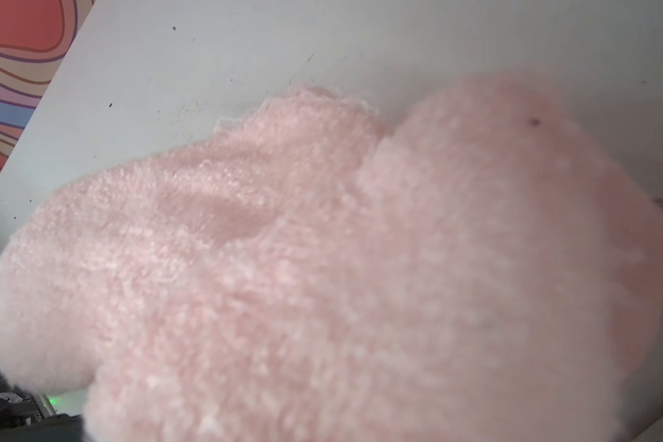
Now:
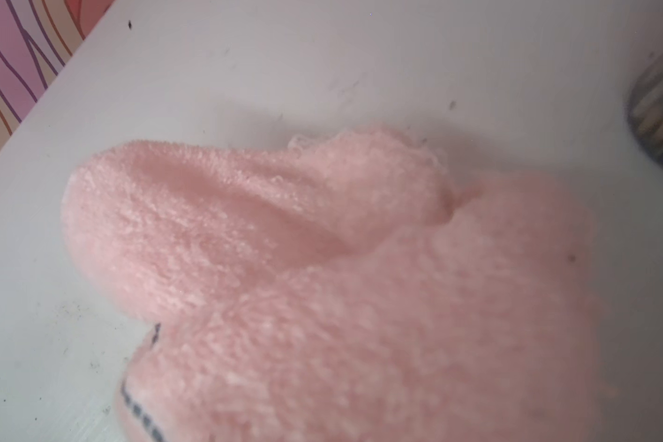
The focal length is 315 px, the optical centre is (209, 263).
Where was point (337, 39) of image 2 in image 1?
out of view
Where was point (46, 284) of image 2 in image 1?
[166, 94]
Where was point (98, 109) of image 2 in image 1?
out of view
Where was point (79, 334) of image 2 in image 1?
[204, 122]
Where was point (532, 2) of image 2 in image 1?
out of view
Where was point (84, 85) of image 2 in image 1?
out of view
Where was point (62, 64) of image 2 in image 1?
out of view
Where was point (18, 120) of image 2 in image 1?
out of view
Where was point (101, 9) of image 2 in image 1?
out of view
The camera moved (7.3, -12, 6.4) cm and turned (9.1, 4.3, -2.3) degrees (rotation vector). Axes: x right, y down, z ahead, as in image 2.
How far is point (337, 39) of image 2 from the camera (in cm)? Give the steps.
Same point in image 1: out of view, so can't triangulate
Depth by eye ≈ 22.5 cm
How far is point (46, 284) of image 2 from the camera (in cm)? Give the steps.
Same point in image 1: (166, 94)
Lens distortion: small, but non-square pixels can throw off triangulation
Depth by eye ≈ 25.7 cm
